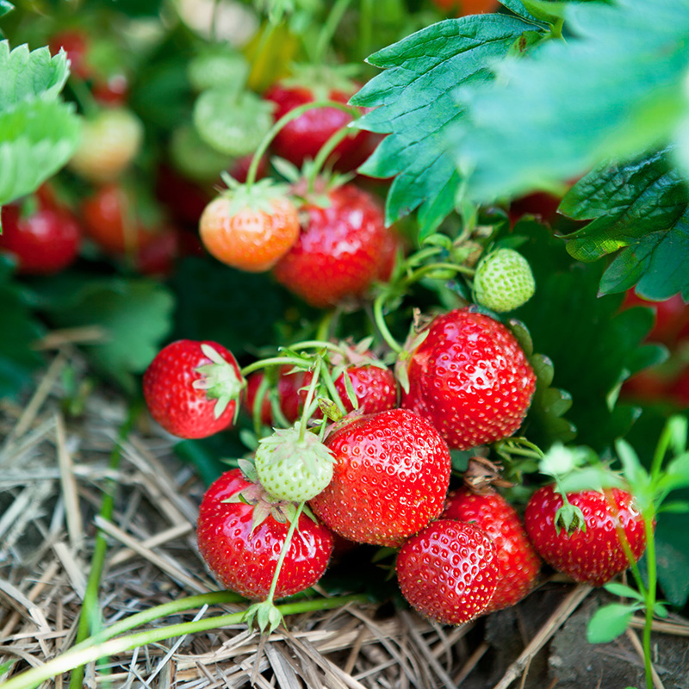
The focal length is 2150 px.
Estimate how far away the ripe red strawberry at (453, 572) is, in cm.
54.8
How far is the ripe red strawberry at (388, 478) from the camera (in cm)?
54.5
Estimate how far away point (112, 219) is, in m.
0.678
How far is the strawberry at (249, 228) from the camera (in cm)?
58.6
